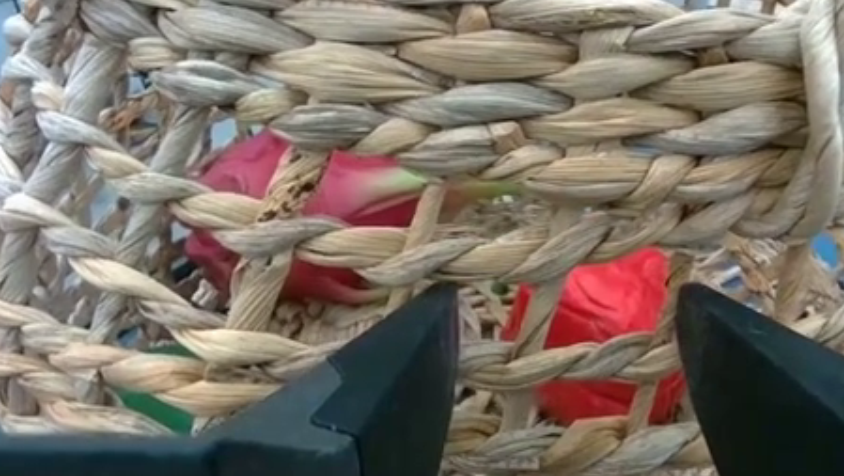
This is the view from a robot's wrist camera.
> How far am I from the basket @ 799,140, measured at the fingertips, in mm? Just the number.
50
